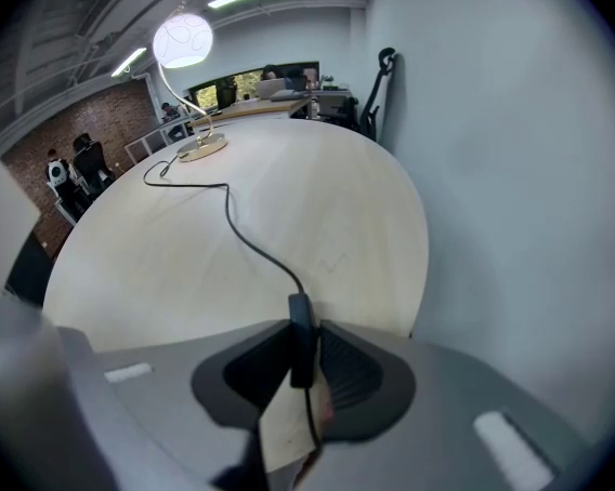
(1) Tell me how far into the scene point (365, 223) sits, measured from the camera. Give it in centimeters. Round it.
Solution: 18
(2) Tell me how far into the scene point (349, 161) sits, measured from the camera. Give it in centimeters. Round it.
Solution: 29
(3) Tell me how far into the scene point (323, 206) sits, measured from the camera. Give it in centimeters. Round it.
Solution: 20
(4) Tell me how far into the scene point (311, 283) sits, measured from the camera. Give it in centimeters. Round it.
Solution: 14
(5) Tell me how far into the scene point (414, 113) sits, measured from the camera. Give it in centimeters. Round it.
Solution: 68
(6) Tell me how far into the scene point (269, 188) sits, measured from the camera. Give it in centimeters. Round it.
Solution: 24
